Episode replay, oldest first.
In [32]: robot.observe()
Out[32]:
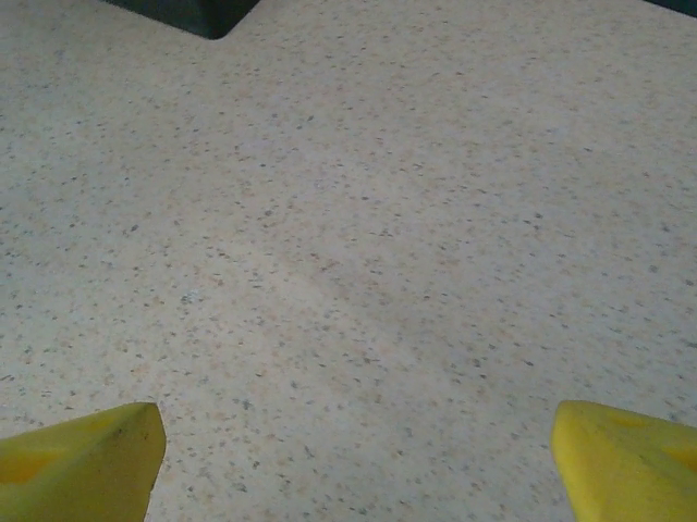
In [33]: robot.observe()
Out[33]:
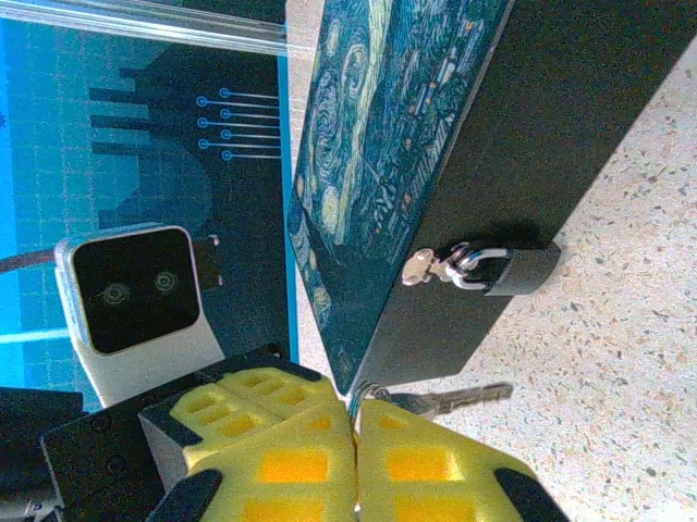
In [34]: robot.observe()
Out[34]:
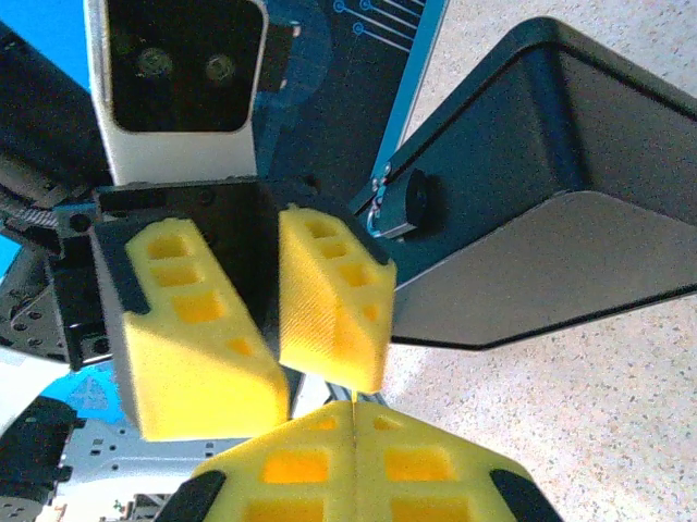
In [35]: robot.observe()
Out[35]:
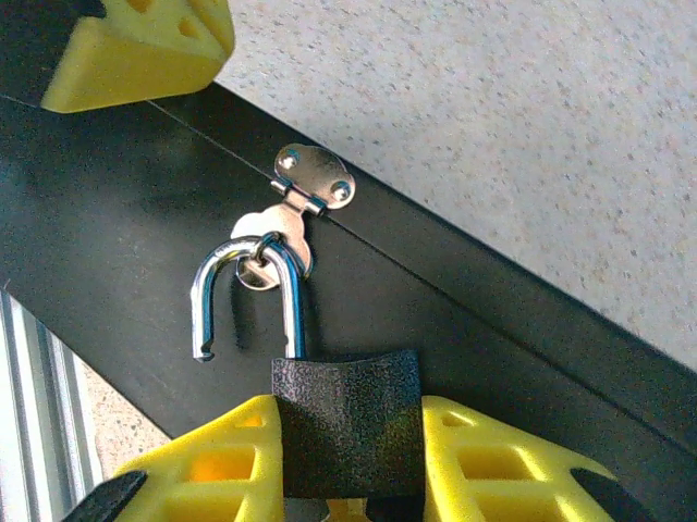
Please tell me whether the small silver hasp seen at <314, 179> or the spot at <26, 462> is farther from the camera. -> spot at <26, 462>
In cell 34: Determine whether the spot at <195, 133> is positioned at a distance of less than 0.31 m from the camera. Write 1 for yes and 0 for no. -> 1
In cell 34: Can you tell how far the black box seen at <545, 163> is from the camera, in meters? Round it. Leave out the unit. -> 0.16
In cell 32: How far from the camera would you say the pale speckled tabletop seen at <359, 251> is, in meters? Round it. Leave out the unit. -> 0.26
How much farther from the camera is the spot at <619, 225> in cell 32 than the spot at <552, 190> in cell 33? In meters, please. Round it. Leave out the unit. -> 0.08
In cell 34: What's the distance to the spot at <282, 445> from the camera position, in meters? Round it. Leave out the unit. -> 0.07
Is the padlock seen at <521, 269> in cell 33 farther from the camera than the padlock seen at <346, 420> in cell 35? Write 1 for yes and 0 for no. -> 1
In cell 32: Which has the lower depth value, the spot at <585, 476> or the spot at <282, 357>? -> spot at <585, 476>
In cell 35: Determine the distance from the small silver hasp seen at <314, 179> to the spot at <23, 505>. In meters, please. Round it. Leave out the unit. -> 0.36
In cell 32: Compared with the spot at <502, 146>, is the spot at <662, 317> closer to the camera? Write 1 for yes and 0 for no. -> 1
